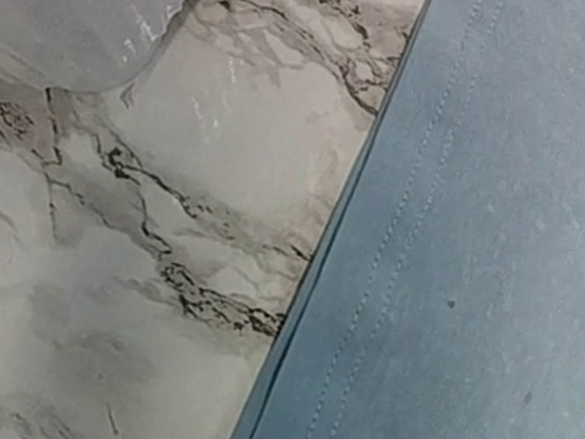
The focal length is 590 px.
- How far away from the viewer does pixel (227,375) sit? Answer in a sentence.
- From where the picture was taken, pixel (227,375) is about 6.1 in away.
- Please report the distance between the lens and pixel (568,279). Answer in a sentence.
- The image puts pixel (568,279) at a depth of 6.4 in.
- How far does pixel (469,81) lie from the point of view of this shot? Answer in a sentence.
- Looking through the camera, pixel (469,81) is about 6.7 in away.
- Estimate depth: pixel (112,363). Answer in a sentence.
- Pixel (112,363) is at a depth of 6.0 in.
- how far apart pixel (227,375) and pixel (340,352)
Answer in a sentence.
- Measured point to point, pixel (227,375) and pixel (340,352) are 1.2 in apart.
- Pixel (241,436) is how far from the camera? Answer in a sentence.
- Pixel (241,436) appears at a camera distance of 6.0 in.
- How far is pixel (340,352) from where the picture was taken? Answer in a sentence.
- The depth of pixel (340,352) is 6.2 in.
